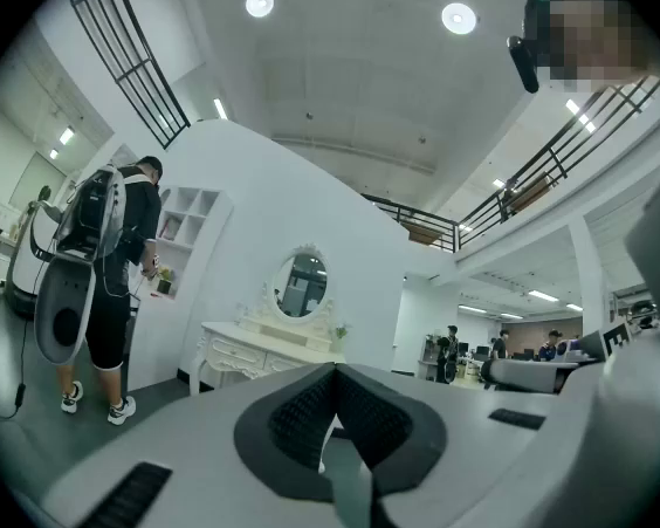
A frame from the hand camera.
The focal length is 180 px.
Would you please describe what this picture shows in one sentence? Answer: A wide-angle view past a gripper shows a bright indoor space with a white dressing table and oval mirror, a person with a backpack standing by white shelves, upper-level railings, and more people in the background.
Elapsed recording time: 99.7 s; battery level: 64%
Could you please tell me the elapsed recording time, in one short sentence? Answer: The elapsed recording time is 99.7 s.
What's the distance from my viewpoint to pixel (426, 336)? [meters] Answer: 4.00
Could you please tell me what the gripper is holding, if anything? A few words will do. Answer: Nothing at all
Pixel (254, 237) and the dressing table seen at (256, 349): distance? [meters] Answer: 1.12
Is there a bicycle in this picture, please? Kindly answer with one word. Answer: No
